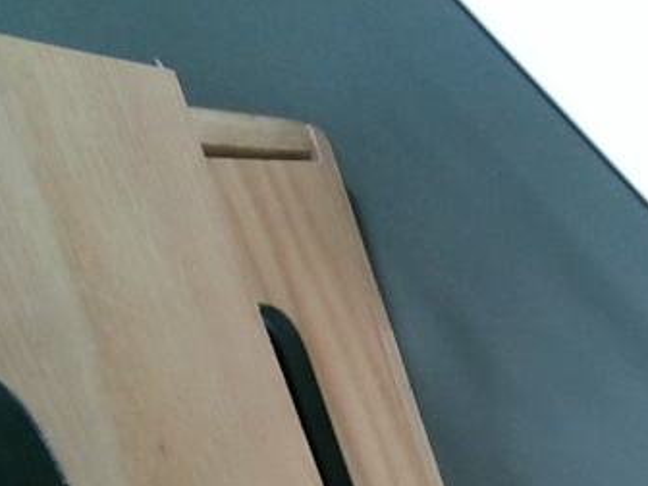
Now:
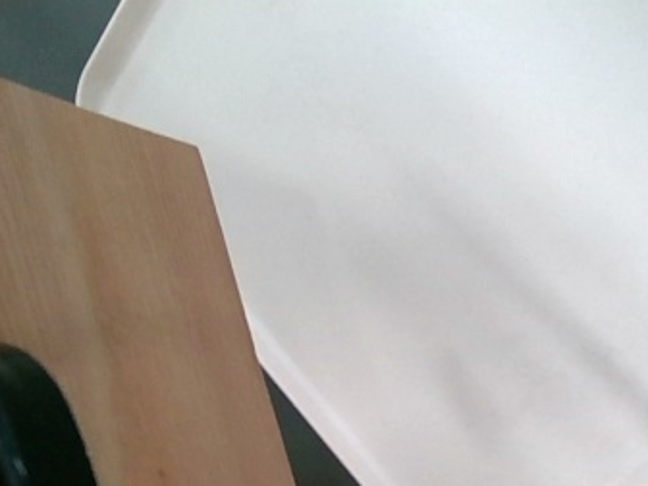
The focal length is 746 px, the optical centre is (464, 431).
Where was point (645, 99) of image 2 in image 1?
out of view
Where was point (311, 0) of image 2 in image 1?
out of view
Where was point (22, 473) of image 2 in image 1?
on the gripper
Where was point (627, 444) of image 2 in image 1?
out of view
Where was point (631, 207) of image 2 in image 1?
out of view
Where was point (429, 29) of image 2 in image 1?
out of view
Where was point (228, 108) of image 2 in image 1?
out of view
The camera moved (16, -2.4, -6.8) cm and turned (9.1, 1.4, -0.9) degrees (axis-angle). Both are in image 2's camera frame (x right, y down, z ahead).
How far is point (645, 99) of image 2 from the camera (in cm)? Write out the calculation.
In image 1: out of view, so can't triangulate
Estimated depth ≈ 30.7 cm
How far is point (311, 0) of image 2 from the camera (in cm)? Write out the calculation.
In image 1: out of view, so can't triangulate
Estimated depth ≈ 35.5 cm
